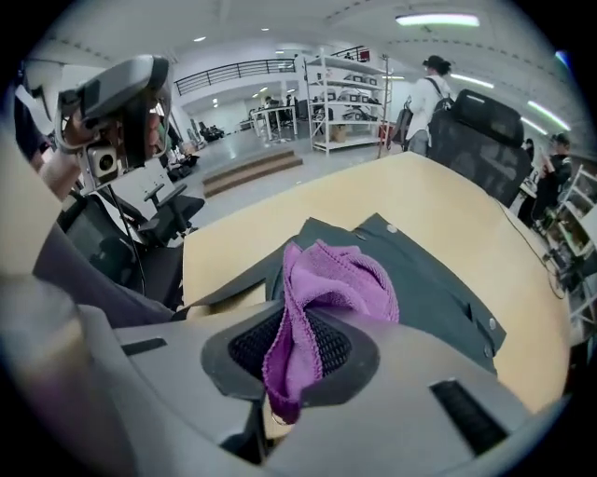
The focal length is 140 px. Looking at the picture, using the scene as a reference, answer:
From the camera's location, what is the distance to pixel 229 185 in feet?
7.157

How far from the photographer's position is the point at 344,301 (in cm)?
9.4

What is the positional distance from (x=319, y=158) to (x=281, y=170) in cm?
83.2

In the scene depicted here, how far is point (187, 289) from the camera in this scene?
0.206 meters

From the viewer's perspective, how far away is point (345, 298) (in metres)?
0.095

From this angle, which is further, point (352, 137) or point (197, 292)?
point (352, 137)

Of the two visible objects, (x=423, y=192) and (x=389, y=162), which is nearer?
(x=423, y=192)

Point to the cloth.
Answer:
(331, 279)

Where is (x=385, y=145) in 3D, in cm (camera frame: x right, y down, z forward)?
(241.5, -239.4, 302.6)

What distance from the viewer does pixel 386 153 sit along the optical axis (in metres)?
2.648

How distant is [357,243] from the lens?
21.6 centimetres

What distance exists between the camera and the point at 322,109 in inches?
89.73

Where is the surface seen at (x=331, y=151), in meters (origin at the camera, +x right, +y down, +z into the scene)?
(0.806, -1.876, 2.838)

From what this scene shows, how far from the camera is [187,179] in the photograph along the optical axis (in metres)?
2.555

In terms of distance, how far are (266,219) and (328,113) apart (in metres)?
3.190

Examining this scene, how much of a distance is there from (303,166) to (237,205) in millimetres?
1398

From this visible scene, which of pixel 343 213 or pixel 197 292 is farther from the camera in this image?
pixel 343 213

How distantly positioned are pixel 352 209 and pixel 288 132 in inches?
178.89
